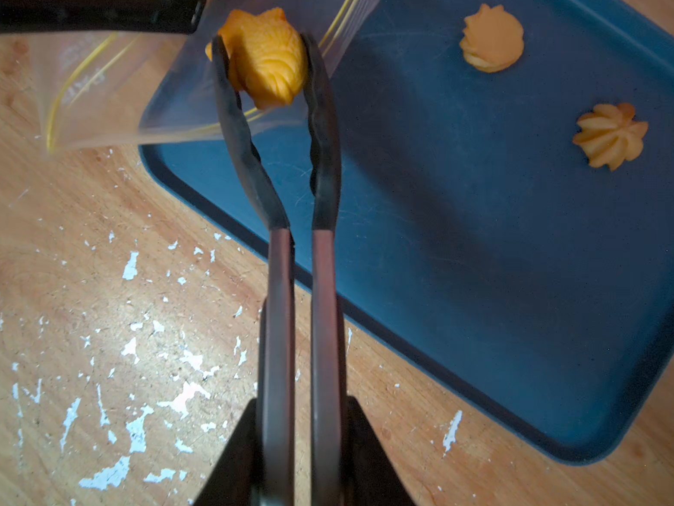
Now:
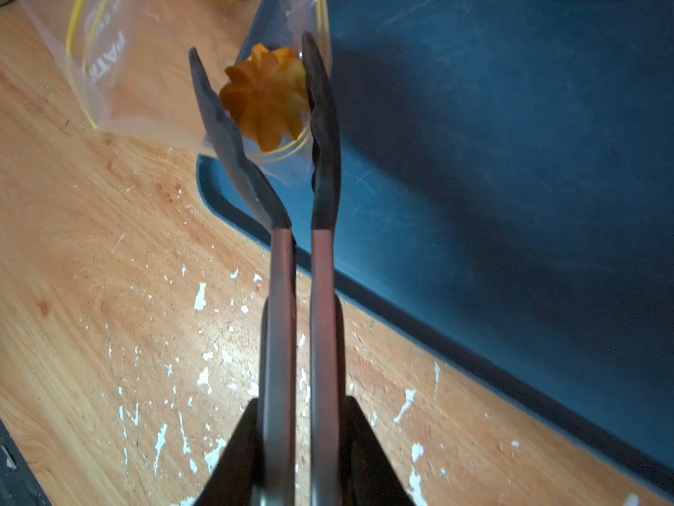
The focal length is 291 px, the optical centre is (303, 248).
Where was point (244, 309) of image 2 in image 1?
[181, 280]
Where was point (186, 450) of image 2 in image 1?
[104, 422]
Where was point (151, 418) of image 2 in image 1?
[59, 393]
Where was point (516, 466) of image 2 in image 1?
[396, 401]
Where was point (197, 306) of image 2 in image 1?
[126, 276]
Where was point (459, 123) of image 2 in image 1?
[384, 142]
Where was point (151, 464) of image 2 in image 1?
[57, 442]
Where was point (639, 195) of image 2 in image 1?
[484, 217]
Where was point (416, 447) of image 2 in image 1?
hidden
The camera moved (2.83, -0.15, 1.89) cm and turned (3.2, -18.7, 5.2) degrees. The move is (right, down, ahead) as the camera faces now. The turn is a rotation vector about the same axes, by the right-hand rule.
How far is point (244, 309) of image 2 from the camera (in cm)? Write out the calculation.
Same point in image 1: (181, 280)
Lens distortion: small
Corrected for the turn = (181, 280) rotated by (-3.2, 18.7, -5.2) degrees = (286, 300)
Disparity in x = 286 − 244 = 42 px
Pixels from centre = 286 − 303 = -17 px
Depth = (focal length × move right − pixels from centre × move ahead) / disparity = (291 × 2.83 − (-17) × 1.89) / 42 = (823.53 − (-32.13)) / 42 = 855.66 / 42 = 20.4 cm
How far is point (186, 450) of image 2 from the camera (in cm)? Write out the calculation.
Same point in image 1: (104, 422)
Lens distortion: small, but non-square pixels can throw off triangulation
Estimated depth ≈ 21.3 cm
